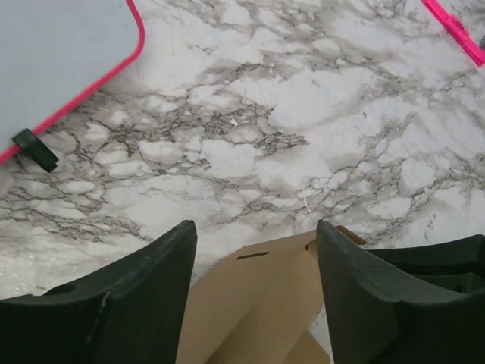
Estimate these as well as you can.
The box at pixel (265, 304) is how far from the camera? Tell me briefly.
Close to 169 mm.
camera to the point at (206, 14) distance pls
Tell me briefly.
Estimated at 375 mm.
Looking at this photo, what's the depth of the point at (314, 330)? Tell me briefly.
Close to 324 mm.
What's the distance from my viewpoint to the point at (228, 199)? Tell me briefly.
About 327 mm from the camera.
